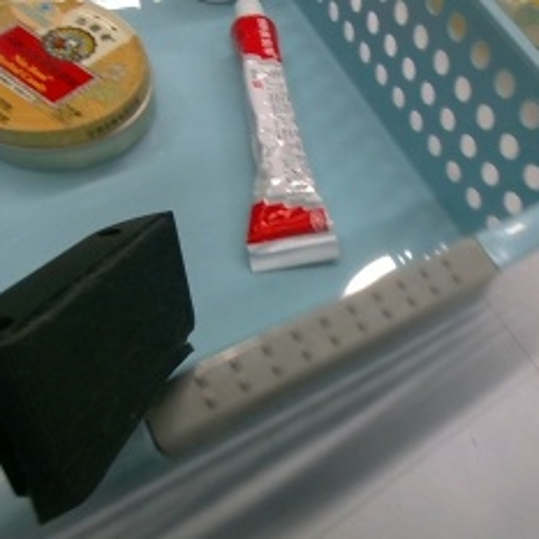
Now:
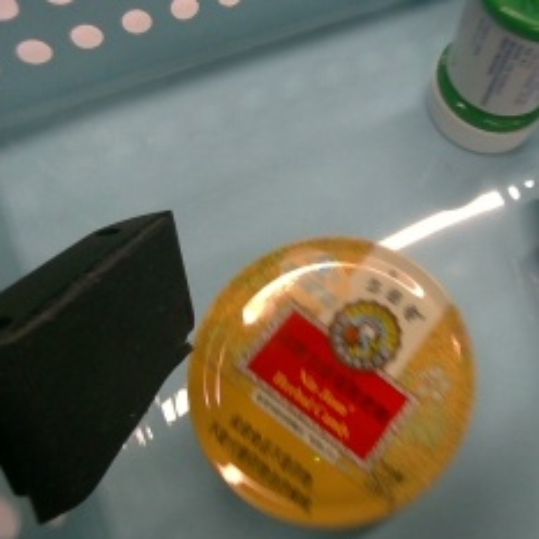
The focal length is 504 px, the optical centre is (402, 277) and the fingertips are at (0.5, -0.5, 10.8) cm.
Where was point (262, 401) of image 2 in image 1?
out of view
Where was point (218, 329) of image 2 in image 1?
out of view
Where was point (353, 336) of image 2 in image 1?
[60, 43]
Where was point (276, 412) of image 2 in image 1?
out of view
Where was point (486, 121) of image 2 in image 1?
out of view
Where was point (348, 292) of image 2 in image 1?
[61, 21]
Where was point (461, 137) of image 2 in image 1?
out of view
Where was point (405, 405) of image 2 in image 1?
[91, 80]
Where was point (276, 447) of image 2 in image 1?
out of view
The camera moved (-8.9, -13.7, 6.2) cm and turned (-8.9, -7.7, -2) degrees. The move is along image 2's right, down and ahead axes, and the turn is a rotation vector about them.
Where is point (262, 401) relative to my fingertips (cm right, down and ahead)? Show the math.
Match in image 1: out of view, so can't triangulate
Depth by eye ≈ 11.8 cm
Right of the camera = (x - centre x) × depth / focal length = (262 - 402) × 11.8 / 504 = -3.3 cm
Down from the camera = (y - centre y) × depth / focal length = (401 - 277) × 11.8 / 504 = 2.9 cm
Offset = (right, down, depth) - fingertips = (-3.3, 2.9, 11.8) - (0.5, -0.5, 10.8) = (-3.8, 3.4, 1.0) cm
Would the fingertips close on that exact spot? no
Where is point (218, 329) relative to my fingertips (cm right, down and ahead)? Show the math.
Match in image 1: out of view, so can't triangulate
Depth by eye ≈ 12.1 cm
Right of the camera = (x - centre x) × depth / focal length = (218 - 402) × 12.1 / 504 = -4.4 cm
Down from the camera = (y - centre y) × depth / focal length = (329 - 277) × 12.1 / 504 = 1.2 cm
Offset = (right, down, depth) - fingertips = (-4.4, 1.2, 12.1) - (0.5, -0.5, 10.8) = (-4.9, 1.7, 1.3) cm
Would the fingertips close on that exact spot? no
